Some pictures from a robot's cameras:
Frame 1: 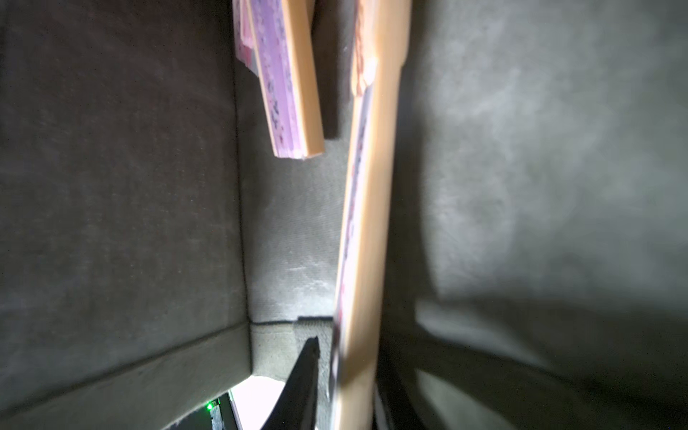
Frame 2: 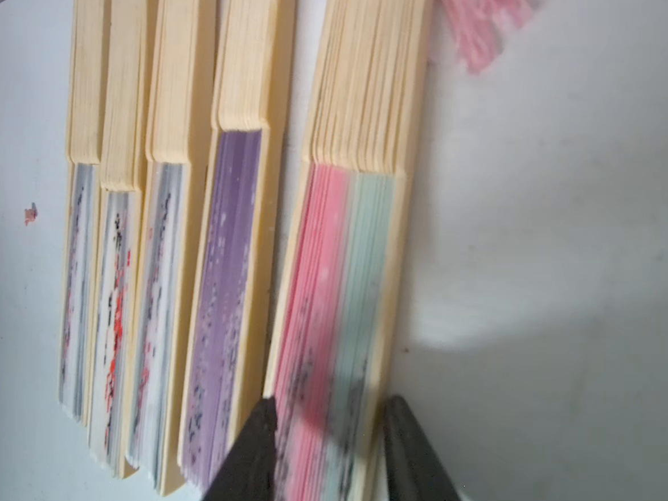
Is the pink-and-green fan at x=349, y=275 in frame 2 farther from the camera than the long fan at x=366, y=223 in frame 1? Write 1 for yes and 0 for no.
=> 1
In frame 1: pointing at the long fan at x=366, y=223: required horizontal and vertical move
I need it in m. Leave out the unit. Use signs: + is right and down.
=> (0.007, -0.053)
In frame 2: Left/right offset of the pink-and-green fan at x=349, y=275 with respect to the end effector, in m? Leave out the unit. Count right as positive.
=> 0.005
